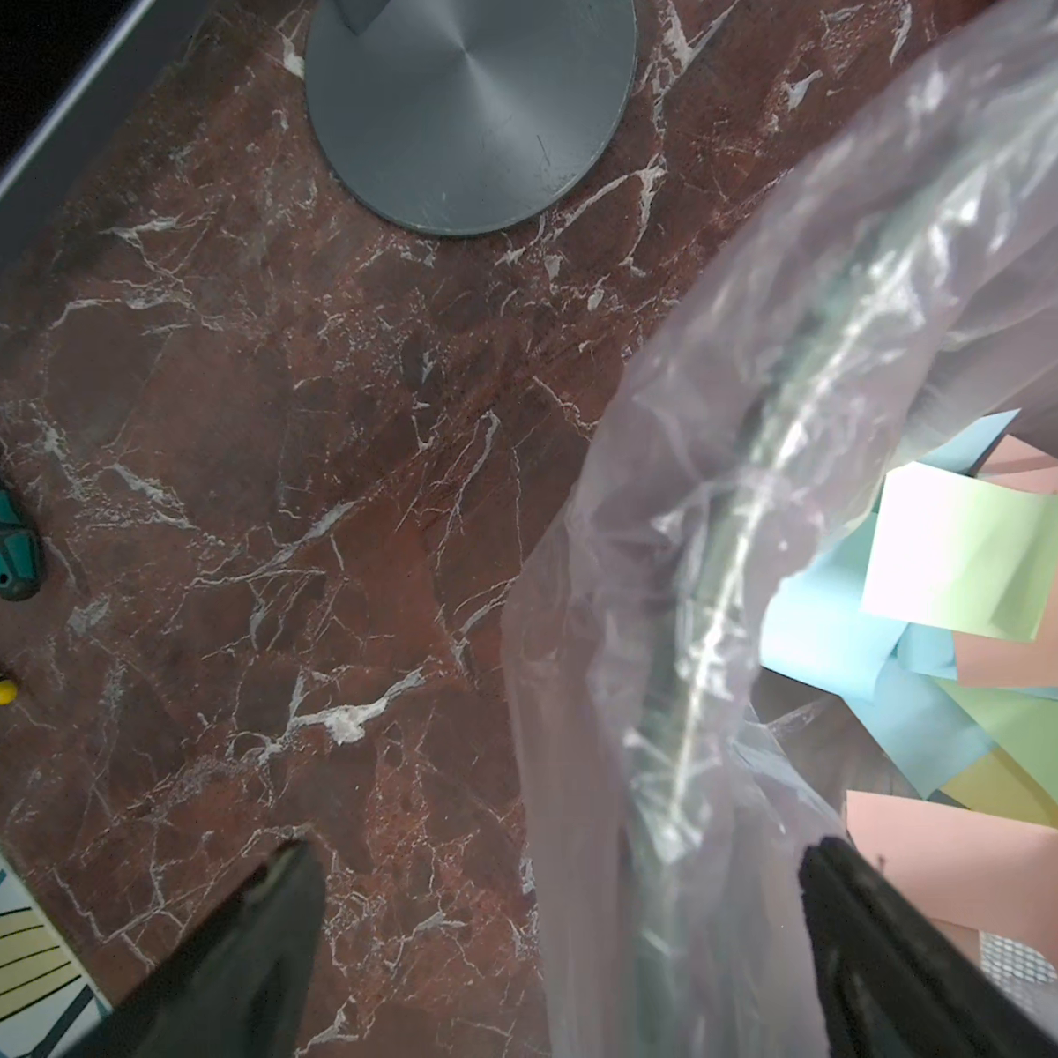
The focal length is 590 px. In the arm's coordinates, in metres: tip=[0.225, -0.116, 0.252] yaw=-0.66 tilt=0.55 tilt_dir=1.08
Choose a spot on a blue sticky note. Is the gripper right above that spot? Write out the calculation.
Blue sticky note: at (829, 644)
Where the gripper would land: (606, 654)
Offset right in the image ~ 0.090 m
Offset up in the image ~ 0.016 m
Image right, in the arm's axes = (cos(yaw), sin(yaw)) = (cos(-0.66), sin(-0.66)) = (0.790, -0.613)
Image up, in the arm's axes = (-sin(yaw), cos(yaw)) = (0.613, 0.790)
Move = offset right * image right + offset up * image up = 0.090 * (0.790, -0.613) + 0.016 * (0.613, 0.790) = (0.081, -0.043) m
Goal = tip + move = (0.225, -0.116) + (0.081, -0.043) = (0.306, -0.159) m
Length of the move = sqrt(0.081**2 + (-0.043)**2) = 0.092 m
Lined up (within 0.02 m)? 0.092 >= 0.02, so no
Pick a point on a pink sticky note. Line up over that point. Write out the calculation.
Pink sticky note: at (999, 875)
Where the gripper would land: (606, 654)
Offset right in the image ~ 0.138 m
Offset up in the image ~ -0.055 m
Image right, in the arm's axes = (cos(yaw), sin(yaw)) = (cos(-0.66), sin(-0.66)) = (0.790, -0.613)
Image up, in the arm's axes = (-sin(yaw), cos(yaw)) = (0.613, 0.790)
Move = offset right * image right + offset up * image up = 0.138 * (0.790, -0.613) + (-0.055) * (0.613, 0.790) = (0.075, -0.128) m
Goal = tip + move = (0.225, -0.116) + (0.075, -0.128) = (0.300, -0.244) m
Length of the move = sqrt(0.075**2 + (-0.128)**2) = 0.148 m
Lined up already (within 0.02 m)? 0.148 >= 0.02, so no
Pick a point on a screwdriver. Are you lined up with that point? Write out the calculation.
Screwdriver: at (6, 548)
Where the gripper would land: (606, 654)
Offset right in the image ~ -0.359 m
Offset up in the image ~ 0.059 m
Image right, in the arm's axes = (cos(yaw), sin(yaw)) = (cos(-0.66), sin(-0.66)) = (0.790, -0.613)
Image up, in the arm's axes = (-sin(yaw), cos(yaw)) = (0.613, 0.790)
Move = offset right * image right + offset up * image up = -0.359 * (0.790, -0.613) + 0.059 * (0.613, 0.790) = (-0.247, 0.267) m
Goal = tip + move = (0.225, -0.116) + (-0.247, 0.267) = (-0.022, 0.151) m
Length of the move = sqrt((-0.247)**2 + 0.267**2) = 0.364 m
Lined up (within 0.02 m)? 0.364 >= 0.02, so no
